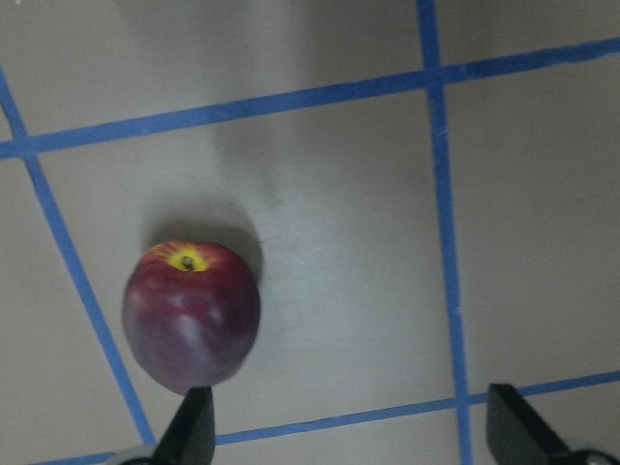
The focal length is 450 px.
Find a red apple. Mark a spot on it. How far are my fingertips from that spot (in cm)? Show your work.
Where the fingertips would meet: at (347, 395), depth ≈ 16.0 cm
Red apple: at (190, 304), depth ≈ 22.9 cm
Forward = object depth - fingertip depth = 22.9 - 16.0 = 6.9 cm
Right of the fingertips ≈ -7.5 cm
Down from the fingertips ≈ -2.1 cm
Straight-line distance = sqrt(forward^2 + right^2 + down^2) = sqrt(6.9^2 + (-7.5)^2 + (-2.1)^2) = 10.4 cm
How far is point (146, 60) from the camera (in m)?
0.23
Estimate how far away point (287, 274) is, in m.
0.28
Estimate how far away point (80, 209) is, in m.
0.26
